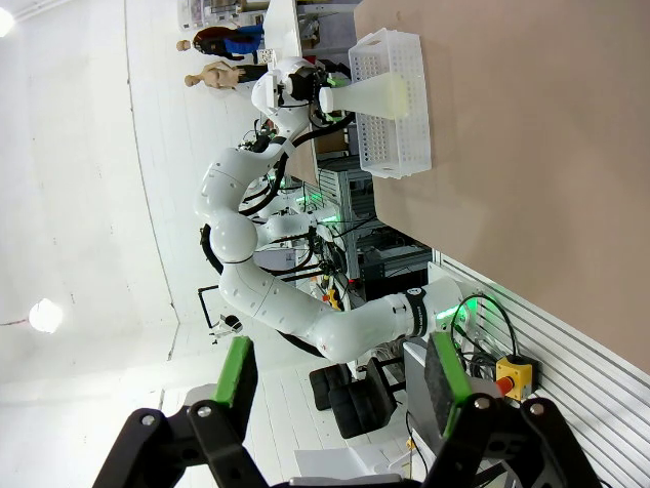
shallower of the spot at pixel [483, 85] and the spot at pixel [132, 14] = the spot at pixel [483, 85]
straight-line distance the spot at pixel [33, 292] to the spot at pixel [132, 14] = 3.36 m
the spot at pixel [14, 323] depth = 3.40 m
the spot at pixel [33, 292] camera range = 3.42 m
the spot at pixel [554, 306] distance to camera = 0.43 m
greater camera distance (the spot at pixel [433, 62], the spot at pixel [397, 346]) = the spot at pixel [397, 346]
